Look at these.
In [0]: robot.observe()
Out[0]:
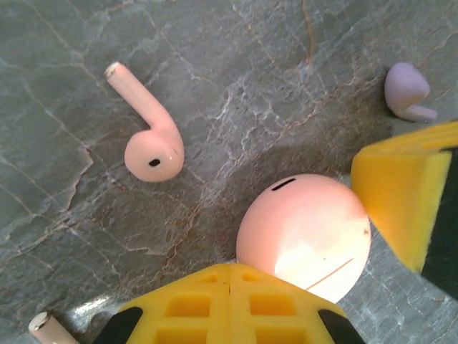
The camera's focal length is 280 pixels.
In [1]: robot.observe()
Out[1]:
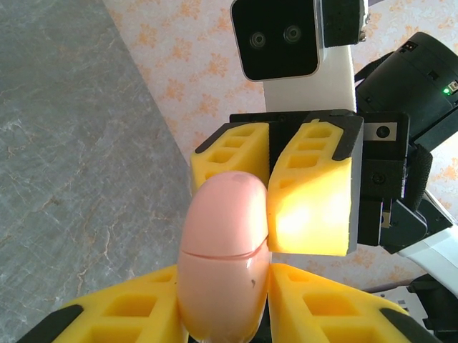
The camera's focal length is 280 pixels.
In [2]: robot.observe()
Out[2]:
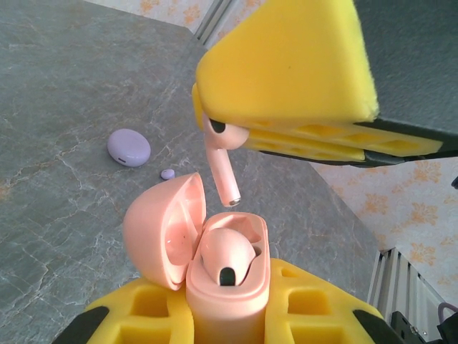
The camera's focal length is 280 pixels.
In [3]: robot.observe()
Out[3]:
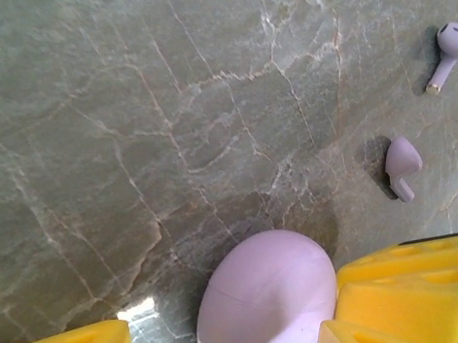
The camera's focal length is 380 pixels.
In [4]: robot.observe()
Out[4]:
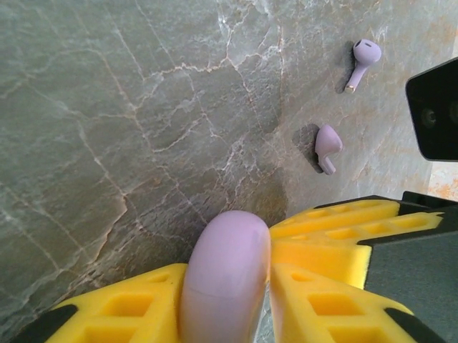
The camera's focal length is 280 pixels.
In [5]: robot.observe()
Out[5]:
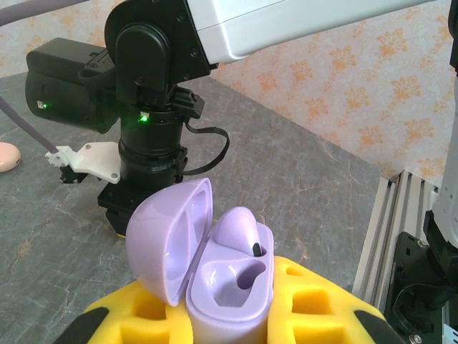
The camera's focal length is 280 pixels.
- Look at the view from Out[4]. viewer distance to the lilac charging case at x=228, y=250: 0.075 m
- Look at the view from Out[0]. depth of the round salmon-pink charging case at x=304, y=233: 0.085 m
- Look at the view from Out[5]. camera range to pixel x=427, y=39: 0.516 m
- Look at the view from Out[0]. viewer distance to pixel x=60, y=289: 0.084 m
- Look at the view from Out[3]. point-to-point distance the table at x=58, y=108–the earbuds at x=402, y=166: 0.132 m
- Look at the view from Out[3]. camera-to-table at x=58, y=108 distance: 0.076 m
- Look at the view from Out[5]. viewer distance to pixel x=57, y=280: 0.306 m
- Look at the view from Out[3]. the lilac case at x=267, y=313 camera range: 0.095 m
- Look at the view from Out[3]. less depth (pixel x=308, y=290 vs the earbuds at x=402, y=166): Pixel x=308, y=290
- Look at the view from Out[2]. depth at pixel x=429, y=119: 0.057 m
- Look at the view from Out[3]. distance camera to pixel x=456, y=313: 0.090 m
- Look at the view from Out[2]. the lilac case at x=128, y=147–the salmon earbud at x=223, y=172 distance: 0.259 m
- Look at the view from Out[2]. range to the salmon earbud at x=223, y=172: 0.083 m
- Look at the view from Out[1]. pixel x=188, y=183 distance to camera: 0.643 m
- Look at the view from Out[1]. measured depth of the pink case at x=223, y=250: 0.062 m
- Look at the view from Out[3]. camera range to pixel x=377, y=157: 0.160 m
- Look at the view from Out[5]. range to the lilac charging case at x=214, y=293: 0.067 m
